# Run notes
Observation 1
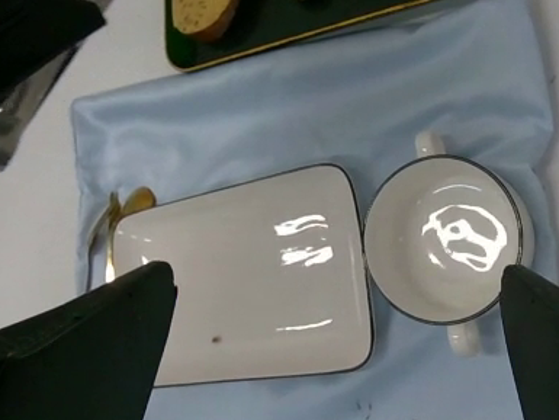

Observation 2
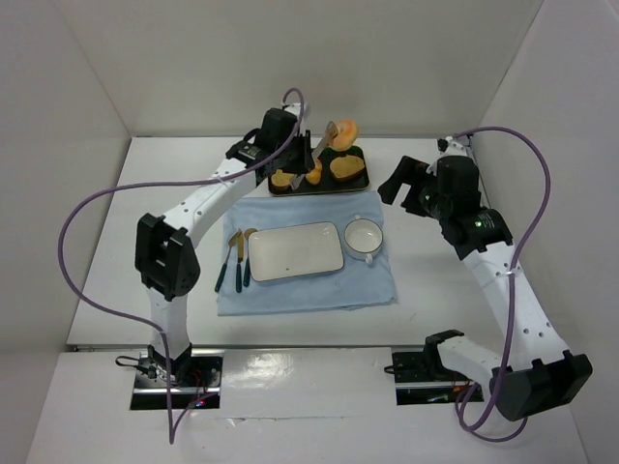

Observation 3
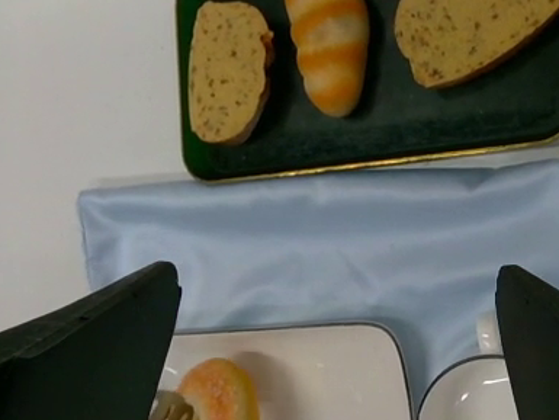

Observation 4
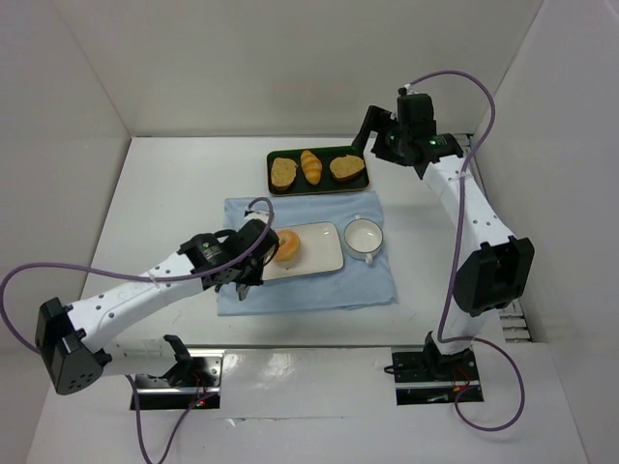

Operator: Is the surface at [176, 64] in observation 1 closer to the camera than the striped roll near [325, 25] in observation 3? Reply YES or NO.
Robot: NO
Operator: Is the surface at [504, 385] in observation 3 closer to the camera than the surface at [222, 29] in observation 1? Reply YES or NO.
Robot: YES
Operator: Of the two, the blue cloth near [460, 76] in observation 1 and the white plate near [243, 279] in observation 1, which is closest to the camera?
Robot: The blue cloth
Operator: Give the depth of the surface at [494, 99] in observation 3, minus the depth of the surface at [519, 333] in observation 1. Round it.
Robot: 24 cm
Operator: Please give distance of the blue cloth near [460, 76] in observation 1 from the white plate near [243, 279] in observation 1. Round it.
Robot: About 23 cm
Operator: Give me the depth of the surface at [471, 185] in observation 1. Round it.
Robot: About 35 cm
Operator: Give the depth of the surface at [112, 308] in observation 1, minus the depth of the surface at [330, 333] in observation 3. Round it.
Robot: -29 cm
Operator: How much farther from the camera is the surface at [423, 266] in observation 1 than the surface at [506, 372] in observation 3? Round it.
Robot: 6 cm
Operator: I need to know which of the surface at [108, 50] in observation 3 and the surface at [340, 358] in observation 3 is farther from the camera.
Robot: The surface at [108, 50] in observation 3
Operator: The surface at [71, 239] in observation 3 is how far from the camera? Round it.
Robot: About 59 cm
